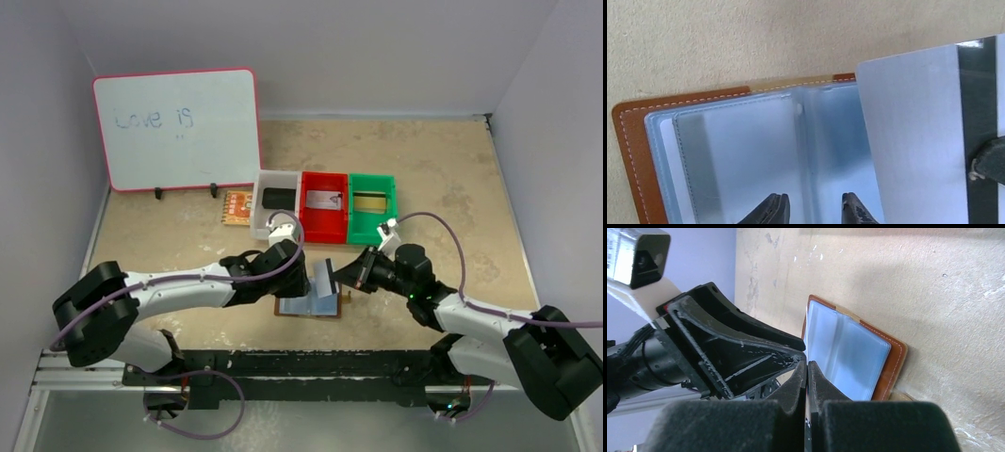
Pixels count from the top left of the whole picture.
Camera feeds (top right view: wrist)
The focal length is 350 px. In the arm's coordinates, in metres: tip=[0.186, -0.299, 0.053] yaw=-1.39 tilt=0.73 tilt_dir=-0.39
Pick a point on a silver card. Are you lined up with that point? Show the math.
Silver card: at (913, 139)
Spot straight below the gripper: (787, 176)
Gap right in the picture ≈ 0.033 m
Gap up in the picture ≈ 0.029 m
Picture right, in the arm's axes = (cos(yaw), sin(yaw)) = (cos(-1.39), sin(-1.39)) = (0.180, -0.984)
Picture up, in the arm's axes = (-sin(yaw), cos(yaw)) = (0.984, 0.180)
Move = gap right * picture right + gap up * picture up = 0.033 * (0.180, -0.984) + 0.029 * (0.984, 0.180) = (0.034, -0.027) m
Target = tip + move = (0.186, -0.299) + (0.034, -0.027) = (0.220, -0.326) m
Length of the move = sqrt(0.034^2 + (-0.027)^2) = 0.043 m
Lined up (within 0.02 m)? 0.043 >= 0.02, so no
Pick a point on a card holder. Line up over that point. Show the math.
Card holder: at (637, 179)
Spot straight below the gripper: (787, 176)
Gap right in the picture ≈ -0.067 m
Gap up in the picture ≈ 0.006 m
Picture right, in the arm's axes = (cos(yaw), sin(yaw)) = (cos(-1.39), sin(-1.39)) = (0.180, -0.984)
Picture up, in the arm's axes = (-sin(yaw), cos(yaw)) = (0.984, 0.180)
Move = gap right * picture right + gap up * picture up = -0.067 * (0.180, -0.984) + 0.006 * (0.984, 0.180) = (-0.006, 0.067) m
Target = tip + move = (0.186, -0.299) + (-0.006, 0.067) = (0.180, -0.232) m
Length of the move = sqrt((-0.006)^2 + 0.067^2) = 0.067 m
Already lined up (within 0.02 m)? 0.067 >= 0.02, so no
